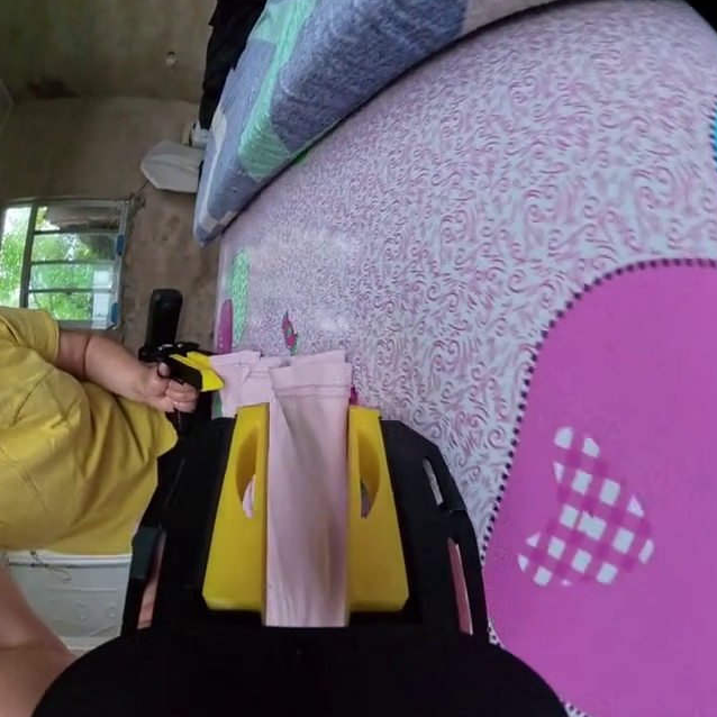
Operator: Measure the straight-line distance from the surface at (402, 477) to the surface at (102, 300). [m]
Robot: 2.89 m.
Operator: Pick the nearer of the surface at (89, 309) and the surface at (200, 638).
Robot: The surface at (200, 638).
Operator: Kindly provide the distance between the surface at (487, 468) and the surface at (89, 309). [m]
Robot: 2.91 m.
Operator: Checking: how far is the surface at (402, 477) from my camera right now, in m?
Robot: 0.09 m.
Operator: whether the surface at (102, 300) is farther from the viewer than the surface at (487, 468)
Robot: Yes.
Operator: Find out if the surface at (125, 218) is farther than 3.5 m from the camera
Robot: No.
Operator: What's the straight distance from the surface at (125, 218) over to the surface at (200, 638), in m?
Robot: 3.08 m.
